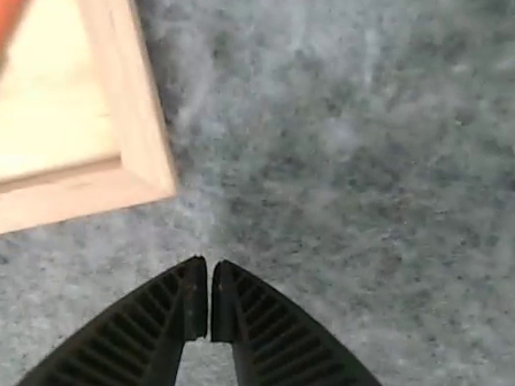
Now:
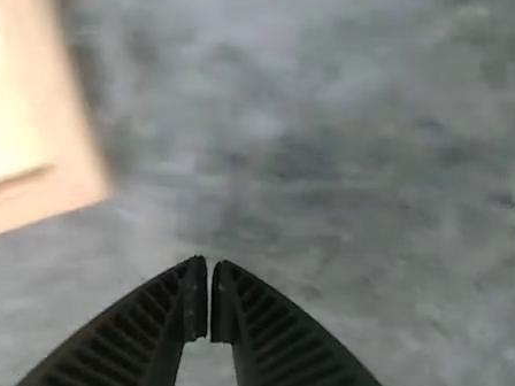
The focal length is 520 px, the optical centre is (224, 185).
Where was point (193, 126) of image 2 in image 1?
[261, 130]
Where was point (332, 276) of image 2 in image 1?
[382, 288]
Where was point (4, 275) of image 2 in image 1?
[59, 261]
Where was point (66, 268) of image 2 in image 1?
[121, 259]
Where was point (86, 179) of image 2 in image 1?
[154, 173]
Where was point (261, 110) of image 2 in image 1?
[331, 120]
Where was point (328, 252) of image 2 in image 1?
[381, 264]
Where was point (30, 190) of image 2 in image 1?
[99, 181]
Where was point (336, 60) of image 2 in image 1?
[411, 76]
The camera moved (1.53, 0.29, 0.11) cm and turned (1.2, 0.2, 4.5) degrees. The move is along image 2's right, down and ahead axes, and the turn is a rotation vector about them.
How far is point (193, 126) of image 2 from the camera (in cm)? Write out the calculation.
In image 1: (261, 130)
Lens distortion: small
Corrected for the turn = (261, 130) rotated by (-1.2, -0.2, -4.5) degrees = (255, 138)
Disparity in x = 255 - 193 = 62 px
Pixels from centre = 255 - 224 = 31 px
Depth = (focal length * move right - pixels from centre * move ahead) / disparity = (520 * 1.53 - 31 * 0.11) / 62 = (795.6 - 3.41) / 62 = 792.19 / 62 = 12.8 cm
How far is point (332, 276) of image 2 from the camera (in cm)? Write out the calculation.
In image 1: (382, 288)
Lens distortion: small
Corrected for the turn = (382, 288) rotated by (-1.2, -0.2, -4.5) degrees = (389, 287)
Disparity in x = 389 - 332 = 57 px
Pixels from centre = 389 - 224 = 165 px
Depth = (focal length * move right - pixels from centre * move ahead) / disparity = (520 * 1.53 - 165 * 0.11) / 57 = (795.6 - 18.15) / 57 = 777.45 / 57 = 13.6 cm
